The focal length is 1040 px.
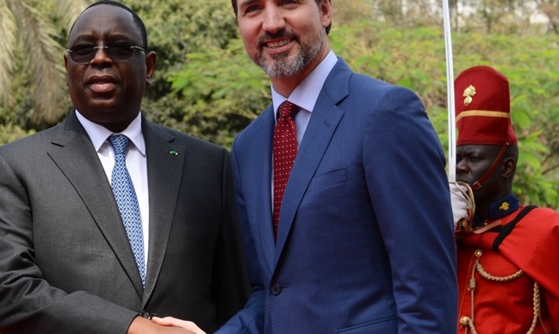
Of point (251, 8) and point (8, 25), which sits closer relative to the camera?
point (251, 8)

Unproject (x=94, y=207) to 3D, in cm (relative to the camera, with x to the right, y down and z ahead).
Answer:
(-63, 14, 356)

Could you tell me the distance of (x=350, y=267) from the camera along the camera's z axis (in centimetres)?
318

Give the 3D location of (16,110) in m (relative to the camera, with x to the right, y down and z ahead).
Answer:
(-5.31, -1.14, 20.93)

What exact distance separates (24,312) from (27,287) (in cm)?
8

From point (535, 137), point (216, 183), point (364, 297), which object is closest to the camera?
point (364, 297)

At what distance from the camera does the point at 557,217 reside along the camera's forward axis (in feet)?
15.5

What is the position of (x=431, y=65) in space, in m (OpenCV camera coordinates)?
(2.14, -1.42, 14.59)

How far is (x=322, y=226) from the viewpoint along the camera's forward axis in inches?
126

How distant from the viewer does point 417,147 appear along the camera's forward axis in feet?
10.3

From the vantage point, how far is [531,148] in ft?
38.6

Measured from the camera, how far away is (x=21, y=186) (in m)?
3.56

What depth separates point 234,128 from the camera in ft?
59.0

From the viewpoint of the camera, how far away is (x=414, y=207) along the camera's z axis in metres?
3.08

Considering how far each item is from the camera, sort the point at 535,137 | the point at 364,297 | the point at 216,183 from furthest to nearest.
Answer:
the point at 535,137 → the point at 216,183 → the point at 364,297

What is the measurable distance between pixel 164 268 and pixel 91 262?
0.85 feet

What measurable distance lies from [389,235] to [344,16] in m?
25.6

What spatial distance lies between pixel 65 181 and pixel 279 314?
900 mm

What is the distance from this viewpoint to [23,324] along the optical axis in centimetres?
332

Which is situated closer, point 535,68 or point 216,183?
point 216,183

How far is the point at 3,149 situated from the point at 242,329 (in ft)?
3.45

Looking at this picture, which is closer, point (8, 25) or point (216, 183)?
point (216, 183)

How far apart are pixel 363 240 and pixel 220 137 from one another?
15.2 m
